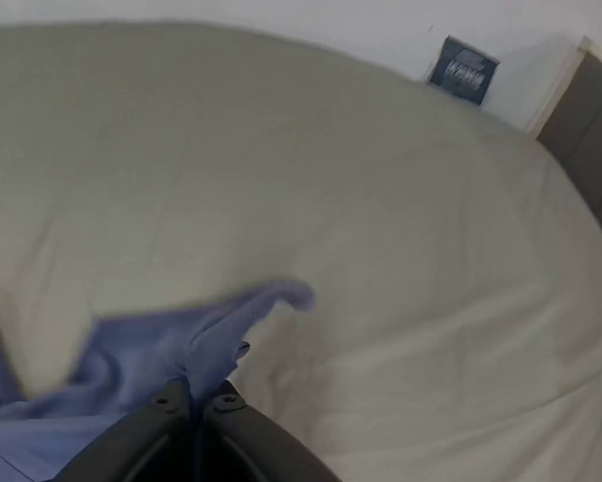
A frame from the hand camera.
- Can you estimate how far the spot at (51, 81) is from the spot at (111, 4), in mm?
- The distance is about 452 millimetres.
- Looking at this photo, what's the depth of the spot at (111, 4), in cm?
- Roughly 62.8 centimetres.
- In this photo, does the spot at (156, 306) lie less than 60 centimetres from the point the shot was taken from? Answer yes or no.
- Yes
